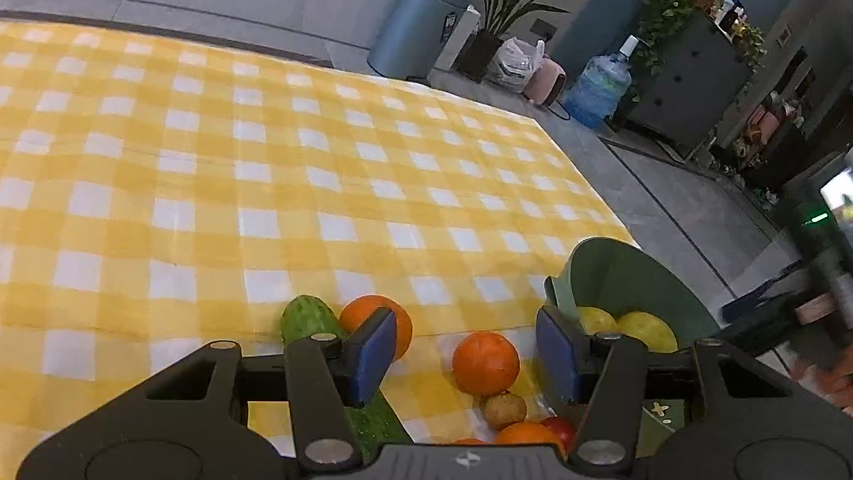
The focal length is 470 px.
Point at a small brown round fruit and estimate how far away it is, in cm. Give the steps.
Pixel: (503, 408)
Edge pixels: (484, 419), (524, 401)
Size in the image = √((524 − 484)² + (419 − 401)²) = 44 px
Physical size ≈ 2.6 cm
Distance = focal length × physical size ÷ size in the image = 470 × 2.6 ÷ 44 = 27.8 cm
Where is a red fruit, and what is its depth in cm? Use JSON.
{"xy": [560, 428], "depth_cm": 26.7}
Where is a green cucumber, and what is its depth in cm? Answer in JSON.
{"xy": [306, 320], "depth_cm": 23.0}
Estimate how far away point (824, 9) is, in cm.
340.7
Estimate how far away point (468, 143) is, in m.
0.561
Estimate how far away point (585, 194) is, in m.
0.638
